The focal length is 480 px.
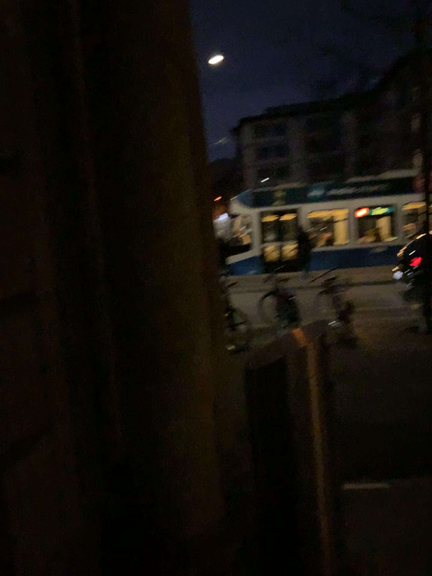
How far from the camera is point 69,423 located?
82.9 inches

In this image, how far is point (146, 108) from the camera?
181 centimetres

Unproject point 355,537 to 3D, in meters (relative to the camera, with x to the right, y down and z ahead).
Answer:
(0.65, 1.18, 2.21)

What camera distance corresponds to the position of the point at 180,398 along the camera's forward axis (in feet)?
6.29

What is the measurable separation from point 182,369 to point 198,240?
53cm

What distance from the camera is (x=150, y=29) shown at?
183 cm

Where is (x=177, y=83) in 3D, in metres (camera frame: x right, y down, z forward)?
(-0.15, -0.78, 1.90)

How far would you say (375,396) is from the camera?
4.61 meters

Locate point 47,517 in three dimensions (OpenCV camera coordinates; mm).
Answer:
(-655, 921, 1878)

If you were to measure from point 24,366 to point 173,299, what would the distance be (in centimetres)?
61

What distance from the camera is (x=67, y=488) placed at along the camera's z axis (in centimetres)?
204

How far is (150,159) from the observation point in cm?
182

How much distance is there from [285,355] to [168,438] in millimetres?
574

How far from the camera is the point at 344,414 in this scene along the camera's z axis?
13.6ft

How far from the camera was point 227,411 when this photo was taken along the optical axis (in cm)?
267
